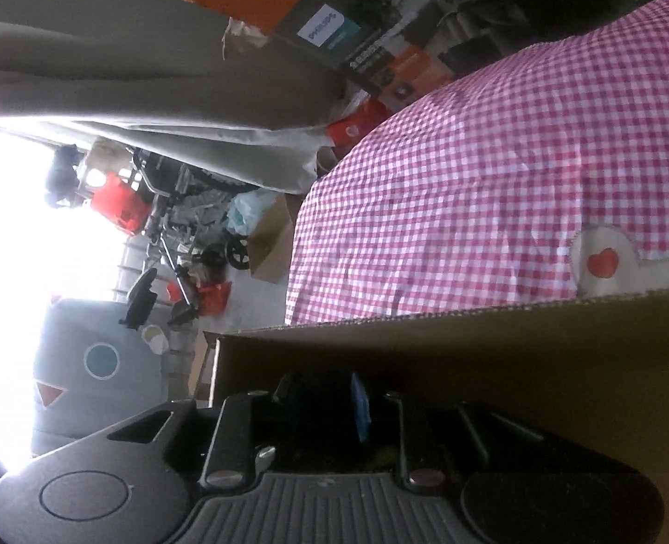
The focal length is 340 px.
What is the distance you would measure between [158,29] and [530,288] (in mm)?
1179

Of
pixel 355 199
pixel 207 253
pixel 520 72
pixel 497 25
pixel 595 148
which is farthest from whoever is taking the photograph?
pixel 207 253

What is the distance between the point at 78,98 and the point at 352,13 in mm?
754

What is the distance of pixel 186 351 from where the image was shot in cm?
196.9

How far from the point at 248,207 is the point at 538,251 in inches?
50.22

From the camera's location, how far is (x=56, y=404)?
1360 mm

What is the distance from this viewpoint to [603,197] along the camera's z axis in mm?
140

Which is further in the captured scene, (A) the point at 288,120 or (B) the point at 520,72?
(A) the point at 288,120

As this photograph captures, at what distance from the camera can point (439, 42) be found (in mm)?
608

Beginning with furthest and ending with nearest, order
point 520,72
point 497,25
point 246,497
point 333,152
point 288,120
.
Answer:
1. point 333,152
2. point 288,120
3. point 497,25
4. point 520,72
5. point 246,497

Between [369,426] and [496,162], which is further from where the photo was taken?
[496,162]

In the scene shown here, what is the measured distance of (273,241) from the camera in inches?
53.51

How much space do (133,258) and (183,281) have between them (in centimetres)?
86.5

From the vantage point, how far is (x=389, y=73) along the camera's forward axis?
27.56 inches

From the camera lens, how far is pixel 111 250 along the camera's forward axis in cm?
180.5

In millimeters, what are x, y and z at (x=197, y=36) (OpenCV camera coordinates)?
(-426, -763, 857)

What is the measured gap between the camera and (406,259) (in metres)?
0.244

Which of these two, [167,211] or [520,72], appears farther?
[167,211]

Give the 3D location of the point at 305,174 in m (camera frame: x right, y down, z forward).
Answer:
(-0.101, -0.349, 1.208)

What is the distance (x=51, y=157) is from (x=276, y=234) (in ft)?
4.345

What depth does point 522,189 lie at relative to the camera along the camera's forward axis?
18.2 centimetres

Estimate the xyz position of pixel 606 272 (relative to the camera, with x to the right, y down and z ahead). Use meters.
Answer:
(0.136, -0.002, 0.134)

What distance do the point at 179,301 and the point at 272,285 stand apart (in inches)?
19.50
